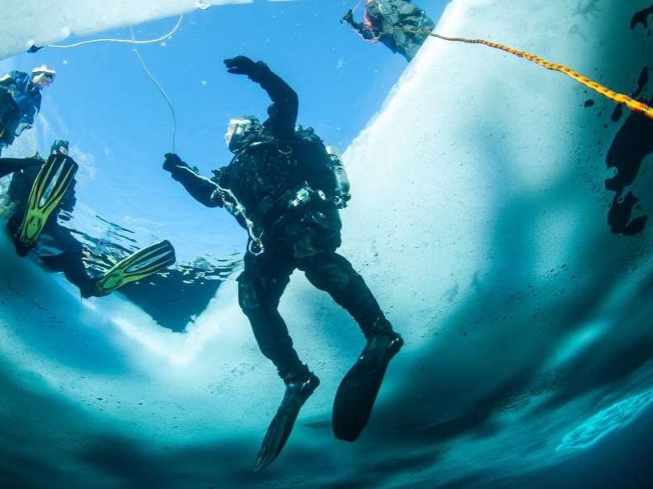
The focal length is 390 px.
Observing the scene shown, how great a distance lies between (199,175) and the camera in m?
4.57

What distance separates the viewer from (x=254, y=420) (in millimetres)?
8593

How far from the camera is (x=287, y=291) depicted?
6.42 m

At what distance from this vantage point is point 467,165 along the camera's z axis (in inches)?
226

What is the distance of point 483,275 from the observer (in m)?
7.36

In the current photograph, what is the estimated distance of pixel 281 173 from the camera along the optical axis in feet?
14.5

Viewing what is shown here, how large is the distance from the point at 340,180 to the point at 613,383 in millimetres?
13898

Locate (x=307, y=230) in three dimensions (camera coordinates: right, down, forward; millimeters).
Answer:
(-238, -151, 4191)

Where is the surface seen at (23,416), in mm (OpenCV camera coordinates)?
(-6715, 3819, 7616)

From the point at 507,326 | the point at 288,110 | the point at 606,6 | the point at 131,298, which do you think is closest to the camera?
the point at 288,110

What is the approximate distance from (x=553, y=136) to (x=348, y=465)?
1035 cm

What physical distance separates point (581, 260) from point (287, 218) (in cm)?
641

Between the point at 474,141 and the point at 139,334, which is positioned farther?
the point at 139,334

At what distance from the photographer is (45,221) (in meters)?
4.38

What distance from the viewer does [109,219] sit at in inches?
223

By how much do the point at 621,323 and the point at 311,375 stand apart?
938cm

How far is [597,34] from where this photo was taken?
5.36 metres

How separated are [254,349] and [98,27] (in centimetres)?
541

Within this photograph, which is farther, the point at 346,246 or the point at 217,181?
the point at 346,246

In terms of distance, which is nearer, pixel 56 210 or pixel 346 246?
pixel 56 210

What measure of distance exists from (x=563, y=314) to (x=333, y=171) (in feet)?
22.9

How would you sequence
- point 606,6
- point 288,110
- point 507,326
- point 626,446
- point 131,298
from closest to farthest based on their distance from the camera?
1. point 288,110
2. point 606,6
3. point 131,298
4. point 507,326
5. point 626,446

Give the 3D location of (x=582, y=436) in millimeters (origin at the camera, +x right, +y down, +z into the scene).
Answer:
(11152, 8585, 19128)
